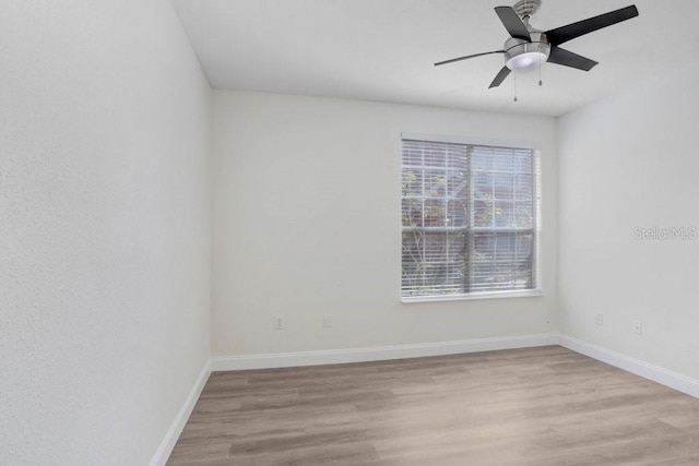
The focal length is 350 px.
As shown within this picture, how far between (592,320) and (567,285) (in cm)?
44

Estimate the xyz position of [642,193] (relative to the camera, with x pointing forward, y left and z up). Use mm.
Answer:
(3123, -2640, 354)

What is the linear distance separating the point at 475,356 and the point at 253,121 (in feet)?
10.7

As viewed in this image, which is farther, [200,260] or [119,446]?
[200,260]

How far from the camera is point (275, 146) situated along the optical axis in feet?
10.9

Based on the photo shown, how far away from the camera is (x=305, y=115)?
3.38m

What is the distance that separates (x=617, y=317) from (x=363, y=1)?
3581mm

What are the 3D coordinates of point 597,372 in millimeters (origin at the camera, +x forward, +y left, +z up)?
(3225, -2310, -1300)

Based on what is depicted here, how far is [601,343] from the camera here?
11.6 feet

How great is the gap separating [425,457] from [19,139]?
227 centimetres

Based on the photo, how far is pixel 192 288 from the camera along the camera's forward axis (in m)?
2.54

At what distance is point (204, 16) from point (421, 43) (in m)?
1.44

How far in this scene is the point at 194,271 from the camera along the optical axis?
2.60 metres

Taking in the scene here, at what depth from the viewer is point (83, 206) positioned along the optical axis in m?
1.12

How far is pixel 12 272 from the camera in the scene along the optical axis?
814 millimetres

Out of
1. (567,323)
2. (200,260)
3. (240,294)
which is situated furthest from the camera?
(567,323)

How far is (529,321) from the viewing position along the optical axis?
394 cm

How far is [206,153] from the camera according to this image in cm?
303

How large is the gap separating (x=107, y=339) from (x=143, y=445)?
2.30 ft

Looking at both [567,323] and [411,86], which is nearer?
[411,86]

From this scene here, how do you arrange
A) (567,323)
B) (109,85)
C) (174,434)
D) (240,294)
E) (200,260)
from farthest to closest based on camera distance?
(567,323)
(240,294)
(200,260)
(174,434)
(109,85)

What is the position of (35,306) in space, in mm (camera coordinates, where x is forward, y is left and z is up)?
(896, 811, -189)
